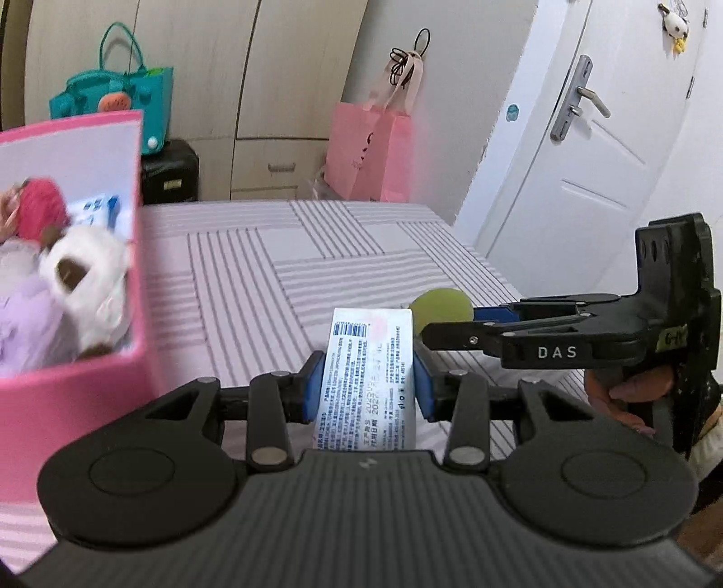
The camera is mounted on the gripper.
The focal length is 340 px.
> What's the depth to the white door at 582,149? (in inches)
26.1 in.
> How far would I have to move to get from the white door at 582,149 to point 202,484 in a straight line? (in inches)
35.9 in.
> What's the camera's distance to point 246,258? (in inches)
11.5 in.
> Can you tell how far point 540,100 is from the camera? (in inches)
21.2 in.
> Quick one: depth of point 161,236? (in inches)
10.9 in.
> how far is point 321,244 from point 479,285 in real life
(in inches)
7.0 in.
